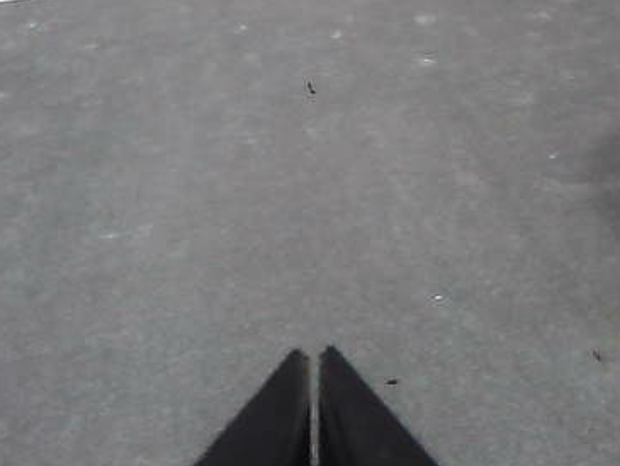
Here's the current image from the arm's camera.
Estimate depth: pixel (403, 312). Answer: approx. 0.305 metres
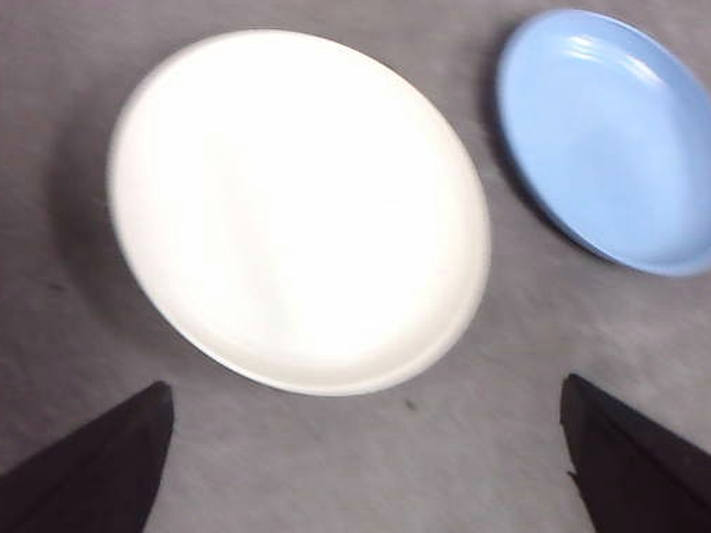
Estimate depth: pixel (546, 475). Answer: approx. 0.355 metres
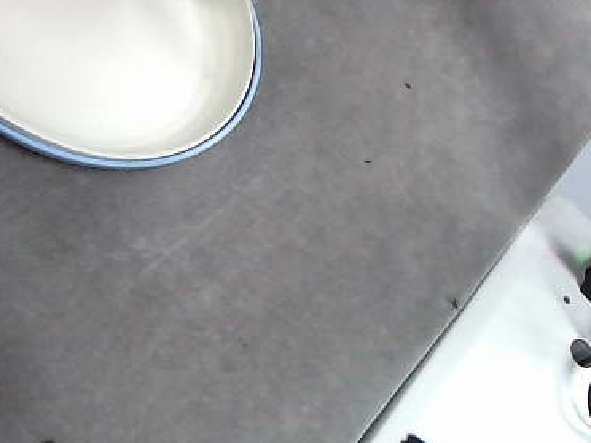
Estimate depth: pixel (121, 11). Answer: approx. 0.427 metres
